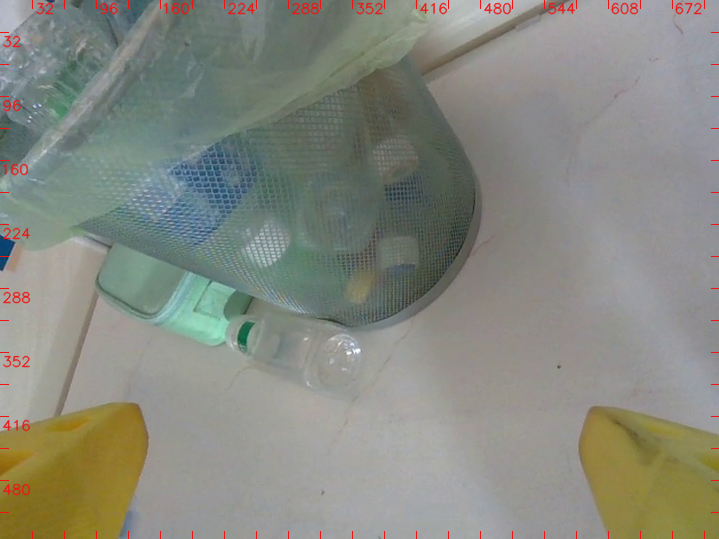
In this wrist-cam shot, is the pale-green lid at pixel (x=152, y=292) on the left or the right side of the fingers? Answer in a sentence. To center on the pale-green lid at pixel (x=152, y=292), the arm must translate left.
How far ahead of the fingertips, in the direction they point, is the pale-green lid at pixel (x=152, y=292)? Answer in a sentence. Along where the gripper points, the separation between its tips and the pale-green lid at pixel (x=152, y=292) is 0.344 meters.
